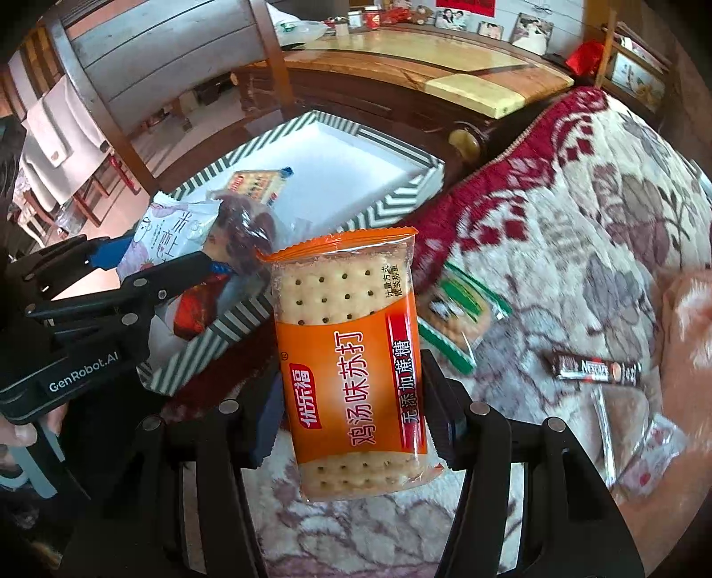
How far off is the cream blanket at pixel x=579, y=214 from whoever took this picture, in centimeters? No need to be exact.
Approximately 25 centimetres.
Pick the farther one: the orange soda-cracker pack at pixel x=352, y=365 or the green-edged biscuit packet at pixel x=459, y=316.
The green-edged biscuit packet.
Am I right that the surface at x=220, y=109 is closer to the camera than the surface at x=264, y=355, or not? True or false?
False.
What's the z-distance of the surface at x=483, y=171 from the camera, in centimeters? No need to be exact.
Approximately 31 centimetres.
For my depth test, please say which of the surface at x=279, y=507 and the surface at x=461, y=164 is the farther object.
The surface at x=461, y=164.
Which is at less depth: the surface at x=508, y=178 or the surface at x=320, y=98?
The surface at x=508, y=178.
